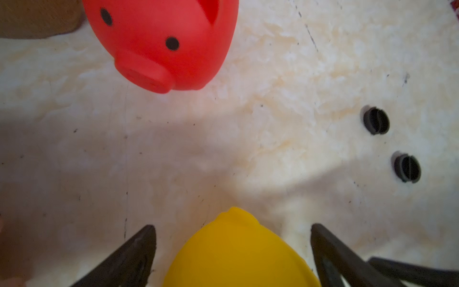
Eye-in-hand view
Does reaching the red piggy bank mean moving the hand left or right? Answer: Left.
Does reaching the loose plug mean moving the hand left or right? Answer: Right.
What depth would a depth sensor at the camera report for the loose plug (inches)? Answer: 8.3 inches.
At what distance from the camera does the red piggy bank appear (inches)? Answer: 3.7 inches.
